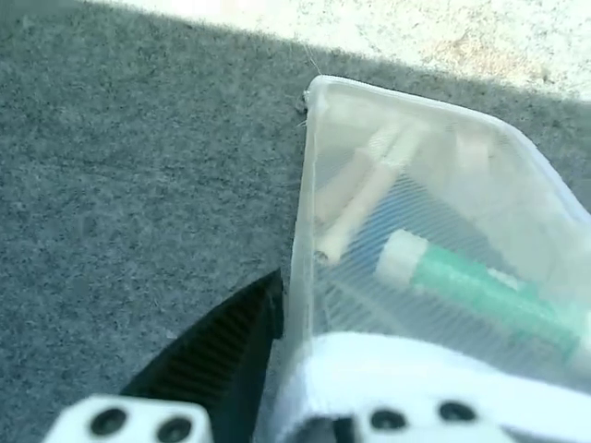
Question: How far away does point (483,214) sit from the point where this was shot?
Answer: approximately 243 mm

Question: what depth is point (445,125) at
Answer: approximately 247 mm

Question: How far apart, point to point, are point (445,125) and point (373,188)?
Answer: approximately 58 mm

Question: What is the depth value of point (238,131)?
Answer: approximately 257 mm

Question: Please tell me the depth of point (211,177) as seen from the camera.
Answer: approximately 261 mm

